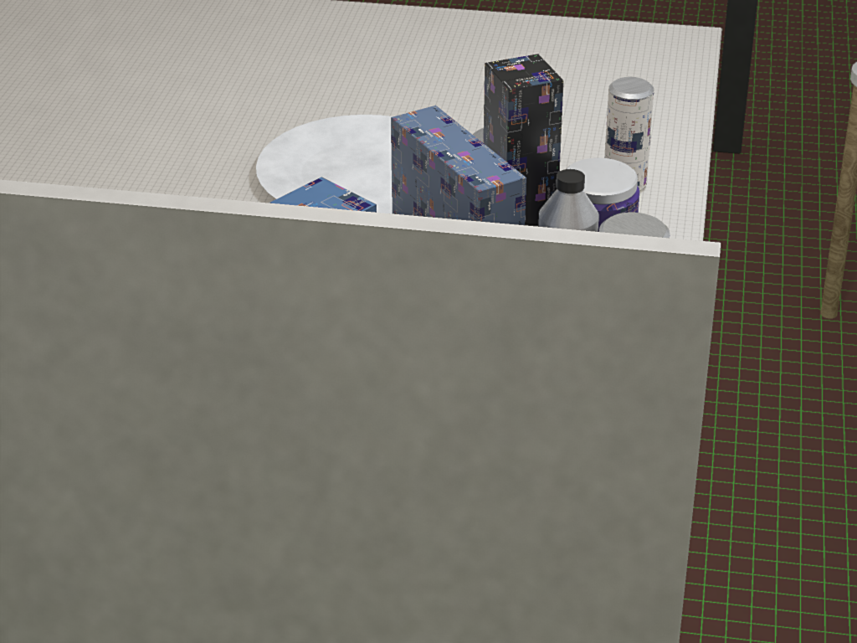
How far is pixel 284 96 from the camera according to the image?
7.803 feet

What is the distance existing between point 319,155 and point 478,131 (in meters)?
0.200

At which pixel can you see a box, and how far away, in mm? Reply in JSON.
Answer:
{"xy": [526, 123], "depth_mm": 1977}

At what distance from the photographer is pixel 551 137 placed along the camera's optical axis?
200.0 centimetres

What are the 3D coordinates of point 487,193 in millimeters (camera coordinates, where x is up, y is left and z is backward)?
(133, -61, -1873)

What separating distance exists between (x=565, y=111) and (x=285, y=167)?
1.274ft

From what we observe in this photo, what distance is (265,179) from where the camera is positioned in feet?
7.121

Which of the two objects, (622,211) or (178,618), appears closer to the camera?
(178,618)

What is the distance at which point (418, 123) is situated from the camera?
1988 millimetres

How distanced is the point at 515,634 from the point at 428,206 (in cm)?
58.0

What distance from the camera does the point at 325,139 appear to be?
226.4 centimetres

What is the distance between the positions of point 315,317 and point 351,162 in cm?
83.2

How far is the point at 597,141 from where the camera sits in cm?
227.5

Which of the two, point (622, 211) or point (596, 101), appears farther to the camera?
point (596, 101)

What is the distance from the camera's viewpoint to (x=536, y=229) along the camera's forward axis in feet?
4.436

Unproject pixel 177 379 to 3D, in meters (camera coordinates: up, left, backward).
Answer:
(-0.048, 0.205, -1.473)

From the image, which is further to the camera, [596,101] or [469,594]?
[596,101]

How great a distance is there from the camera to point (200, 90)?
7.850ft
